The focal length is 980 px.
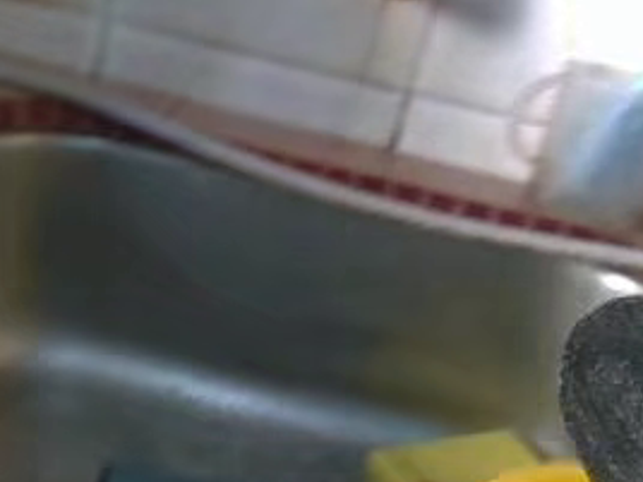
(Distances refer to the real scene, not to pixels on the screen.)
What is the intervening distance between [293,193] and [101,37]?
0.175 m

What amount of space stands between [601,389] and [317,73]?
0.519m

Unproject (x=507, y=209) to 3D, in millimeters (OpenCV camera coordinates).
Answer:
(103, -18, 554)

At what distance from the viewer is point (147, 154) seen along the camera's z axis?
526 millimetres

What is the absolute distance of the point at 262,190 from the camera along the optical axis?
527 mm

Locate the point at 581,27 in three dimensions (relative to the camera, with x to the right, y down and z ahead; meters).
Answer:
(0.152, -0.126, 0.587)

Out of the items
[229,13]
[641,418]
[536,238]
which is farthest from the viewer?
[229,13]

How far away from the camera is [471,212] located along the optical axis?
0.538m

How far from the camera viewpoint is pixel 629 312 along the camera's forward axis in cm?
9.8

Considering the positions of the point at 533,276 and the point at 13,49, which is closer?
the point at 533,276

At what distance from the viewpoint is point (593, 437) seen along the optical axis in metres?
0.098

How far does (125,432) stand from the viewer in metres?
0.526

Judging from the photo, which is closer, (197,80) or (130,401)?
(130,401)

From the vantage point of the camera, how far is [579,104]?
21.42 inches

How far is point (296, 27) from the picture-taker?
1.939 feet

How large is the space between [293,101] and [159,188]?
12.1 centimetres

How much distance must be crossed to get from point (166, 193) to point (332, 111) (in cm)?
13.2

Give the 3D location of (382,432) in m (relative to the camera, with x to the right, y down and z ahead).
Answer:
(0.035, 0.111, 0.563)

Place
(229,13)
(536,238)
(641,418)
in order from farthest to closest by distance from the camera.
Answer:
1. (229,13)
2. (536,238)
3. (641,418)

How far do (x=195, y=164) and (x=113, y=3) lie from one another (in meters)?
0.136

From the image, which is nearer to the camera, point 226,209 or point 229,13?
point 226,209

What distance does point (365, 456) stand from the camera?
0.555 metres
